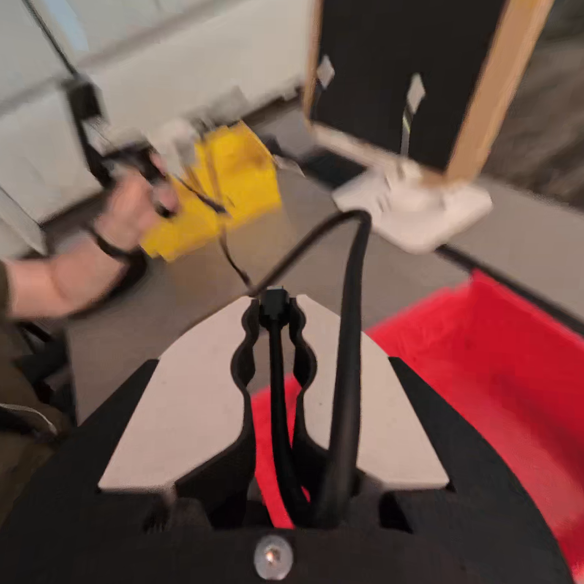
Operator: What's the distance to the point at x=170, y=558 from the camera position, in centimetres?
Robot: 4.6 cm
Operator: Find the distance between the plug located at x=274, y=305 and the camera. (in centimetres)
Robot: 14.2 cm
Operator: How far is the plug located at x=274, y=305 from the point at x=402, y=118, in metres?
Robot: 0.387 m
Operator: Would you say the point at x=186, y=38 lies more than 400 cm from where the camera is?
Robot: no
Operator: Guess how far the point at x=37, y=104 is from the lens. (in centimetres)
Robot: 238.4 cm
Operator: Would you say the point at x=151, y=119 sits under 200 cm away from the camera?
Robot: no
